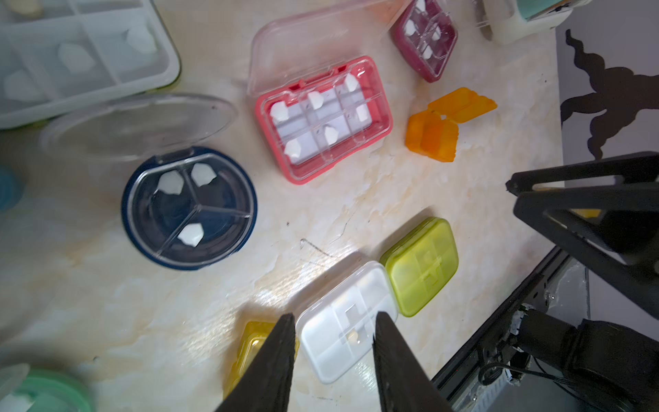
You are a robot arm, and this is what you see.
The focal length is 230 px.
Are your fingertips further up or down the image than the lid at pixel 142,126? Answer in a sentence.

The fingertips are further down in the image.

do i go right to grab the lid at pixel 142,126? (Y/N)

N

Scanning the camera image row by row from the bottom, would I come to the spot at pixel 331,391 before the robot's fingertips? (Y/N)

Y.

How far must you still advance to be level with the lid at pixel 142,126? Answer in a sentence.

Along the gripper's pointing direction, the lid at pixel 142,126 lies ahead of the fingertips by 0.09 m.

